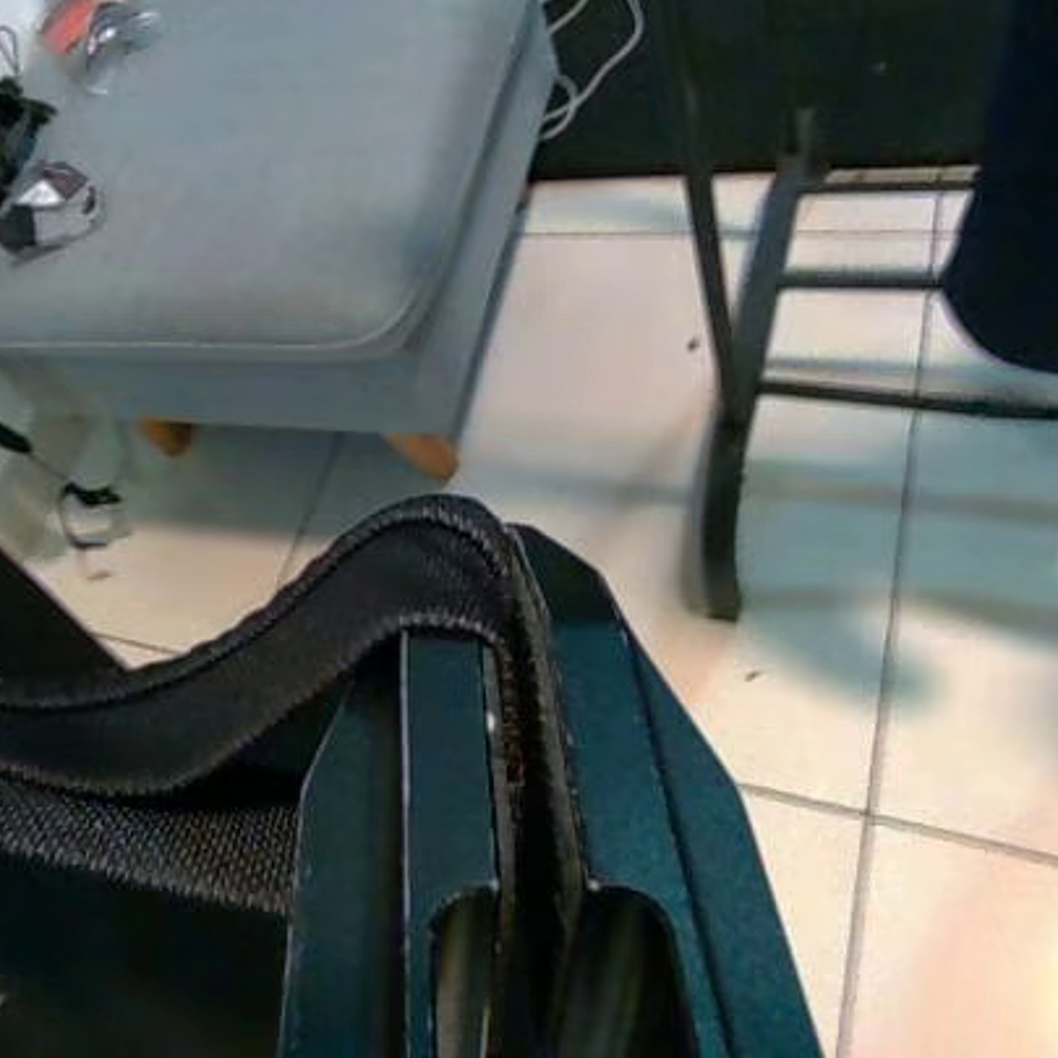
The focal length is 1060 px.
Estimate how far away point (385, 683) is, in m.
0.084
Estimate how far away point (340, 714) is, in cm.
8.2
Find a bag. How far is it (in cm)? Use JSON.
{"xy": [414, 816], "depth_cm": 7.0}
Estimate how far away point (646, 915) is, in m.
0.067
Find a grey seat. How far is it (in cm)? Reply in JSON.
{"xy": [309, 155], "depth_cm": 82.9}
